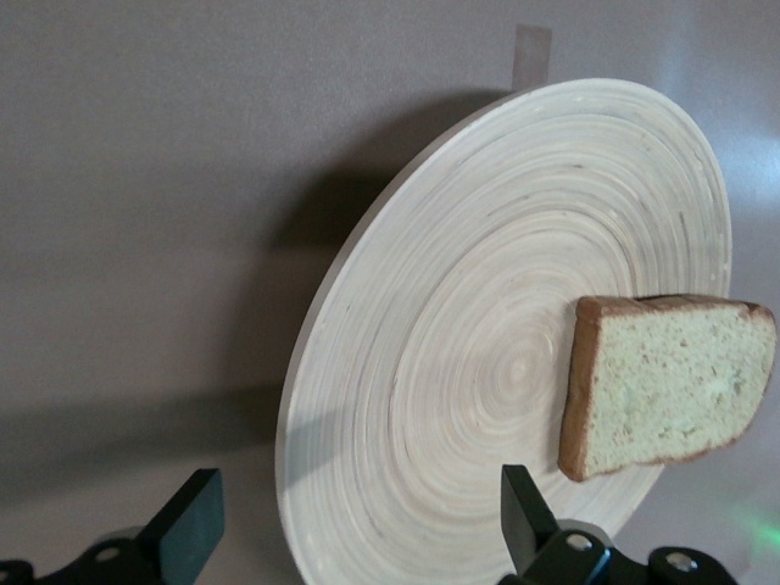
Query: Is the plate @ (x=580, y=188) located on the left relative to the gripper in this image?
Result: No.
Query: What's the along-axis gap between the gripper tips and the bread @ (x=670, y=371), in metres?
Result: 0.125
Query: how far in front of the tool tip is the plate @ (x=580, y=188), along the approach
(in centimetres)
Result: 8.3
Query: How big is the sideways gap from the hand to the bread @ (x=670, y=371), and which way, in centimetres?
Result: right: 18.0
